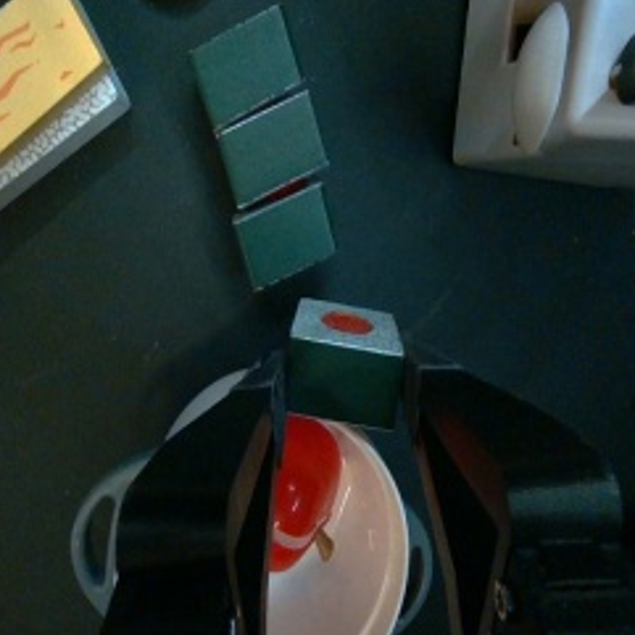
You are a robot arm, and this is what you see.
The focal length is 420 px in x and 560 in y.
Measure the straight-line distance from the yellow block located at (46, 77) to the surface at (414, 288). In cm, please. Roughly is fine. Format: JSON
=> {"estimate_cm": 16}
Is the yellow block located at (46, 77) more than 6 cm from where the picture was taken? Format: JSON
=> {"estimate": true}
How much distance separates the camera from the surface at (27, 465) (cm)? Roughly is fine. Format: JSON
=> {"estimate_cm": 18}
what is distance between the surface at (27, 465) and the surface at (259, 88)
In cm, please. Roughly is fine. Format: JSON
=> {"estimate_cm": 16}
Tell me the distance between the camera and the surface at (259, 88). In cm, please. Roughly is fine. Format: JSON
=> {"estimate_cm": 15}
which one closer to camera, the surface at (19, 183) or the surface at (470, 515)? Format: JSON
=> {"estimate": "surface at (470, 515)"}
